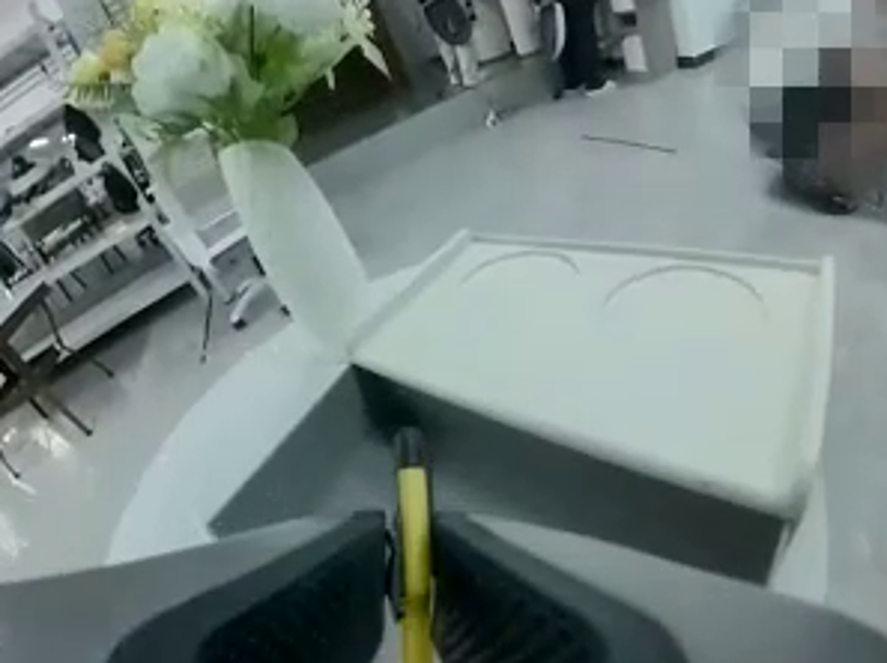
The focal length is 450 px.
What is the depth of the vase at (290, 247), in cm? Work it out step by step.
Physical span ≈ 6.7 cm
Edges: (262, 263), (338, 222)
Span in the image = √((338 − 262)² + (263 − 222)²) = 86 px
Distance = focal length × physical span ÷ span in the image = 450 × 6.7 ÷ 86 = 35.1 cm
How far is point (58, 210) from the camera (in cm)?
248.1
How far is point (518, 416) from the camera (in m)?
0.196
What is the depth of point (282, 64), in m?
0.252
